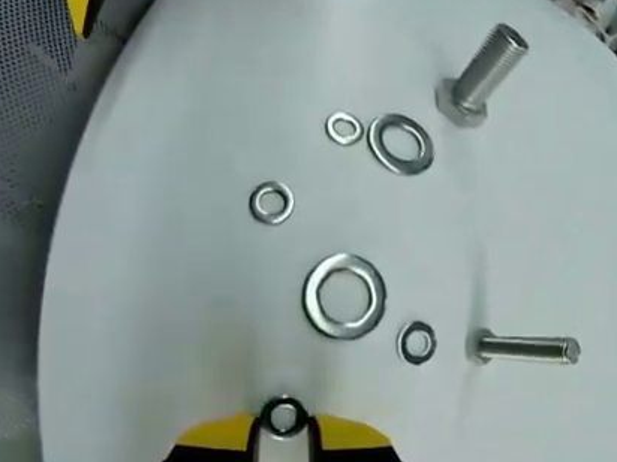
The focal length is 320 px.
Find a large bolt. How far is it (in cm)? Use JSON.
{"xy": [460, 96], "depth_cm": 12.8}
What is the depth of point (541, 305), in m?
0.126
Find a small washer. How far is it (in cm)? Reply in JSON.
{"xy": [270, 189], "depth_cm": 13.5}
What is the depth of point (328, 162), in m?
0.138
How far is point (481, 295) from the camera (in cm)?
12.8
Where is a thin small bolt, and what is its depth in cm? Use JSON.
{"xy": [500, 350], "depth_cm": 10.4}
